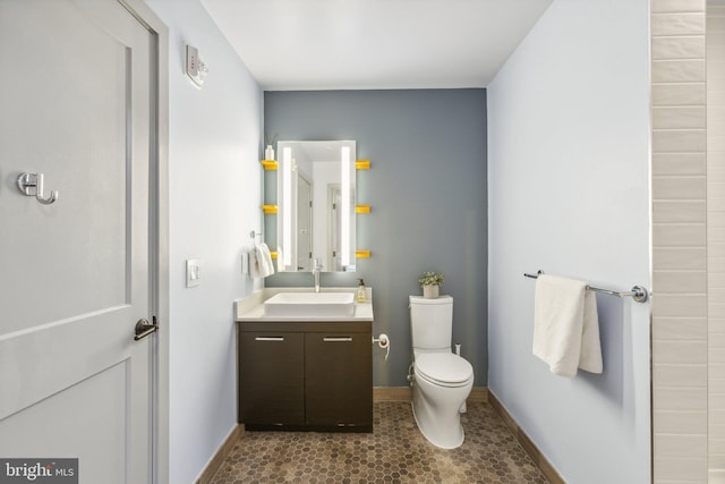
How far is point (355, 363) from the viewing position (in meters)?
2.11

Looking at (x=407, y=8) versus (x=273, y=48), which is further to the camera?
(x=273, y=48)

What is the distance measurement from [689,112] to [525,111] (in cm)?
98

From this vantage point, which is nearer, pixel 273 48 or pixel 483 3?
pixel 483 3

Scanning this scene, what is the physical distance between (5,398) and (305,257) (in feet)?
6.38

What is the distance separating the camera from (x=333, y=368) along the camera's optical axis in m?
2.11

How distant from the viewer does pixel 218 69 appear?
1856mm

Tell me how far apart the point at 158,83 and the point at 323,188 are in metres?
1.47

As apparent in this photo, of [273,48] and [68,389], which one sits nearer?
[68,389]

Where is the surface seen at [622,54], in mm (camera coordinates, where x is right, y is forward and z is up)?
(956, 1224, 687)

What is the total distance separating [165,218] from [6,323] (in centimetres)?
63

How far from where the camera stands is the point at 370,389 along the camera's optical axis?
209 cm

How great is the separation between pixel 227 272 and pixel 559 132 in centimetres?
195

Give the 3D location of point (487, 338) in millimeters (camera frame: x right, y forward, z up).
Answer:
(1000, 2660, -769)

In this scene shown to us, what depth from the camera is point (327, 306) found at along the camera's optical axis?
6.98 ft

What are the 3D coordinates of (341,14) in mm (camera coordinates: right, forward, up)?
(-111, 1766, 1208)

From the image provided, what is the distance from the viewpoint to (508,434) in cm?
215

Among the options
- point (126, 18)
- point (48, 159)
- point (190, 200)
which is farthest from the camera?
point (190, 200)

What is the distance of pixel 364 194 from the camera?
267 centimetres

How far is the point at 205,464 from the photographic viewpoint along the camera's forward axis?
169 cm

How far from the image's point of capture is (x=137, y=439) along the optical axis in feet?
3.95

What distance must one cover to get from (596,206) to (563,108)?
552 mm

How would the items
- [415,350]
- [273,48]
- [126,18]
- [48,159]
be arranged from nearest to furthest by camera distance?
[48,159] → [126,18] → [273,48] → [415,350]
